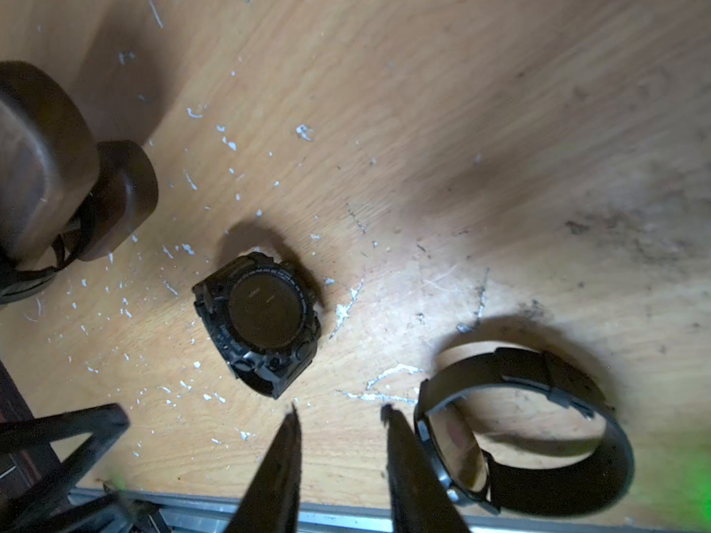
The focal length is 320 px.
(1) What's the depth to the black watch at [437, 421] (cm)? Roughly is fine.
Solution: Approximately 13 cm
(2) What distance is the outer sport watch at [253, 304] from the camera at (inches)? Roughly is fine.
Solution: Approximately 6 in
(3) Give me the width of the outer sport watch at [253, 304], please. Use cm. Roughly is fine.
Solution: Approximately 5 cm
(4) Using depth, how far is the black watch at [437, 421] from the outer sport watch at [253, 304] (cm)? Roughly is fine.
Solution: Approximately 9 cm
